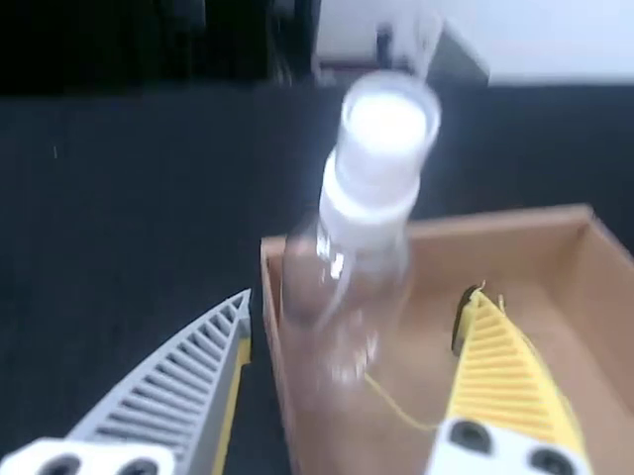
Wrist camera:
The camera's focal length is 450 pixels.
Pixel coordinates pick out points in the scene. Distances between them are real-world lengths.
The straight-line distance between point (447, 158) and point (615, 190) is 4.8 inches.
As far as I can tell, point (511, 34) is 38.9 inches from the camera.
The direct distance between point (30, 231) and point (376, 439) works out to 8.7 inches.
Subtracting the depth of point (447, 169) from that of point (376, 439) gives -5.2 inches.
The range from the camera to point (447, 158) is 13.2 inches.
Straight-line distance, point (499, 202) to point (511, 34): 33.8 inches.
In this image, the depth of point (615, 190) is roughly 12.8 inches.
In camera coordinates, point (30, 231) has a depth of 10.3 inches.
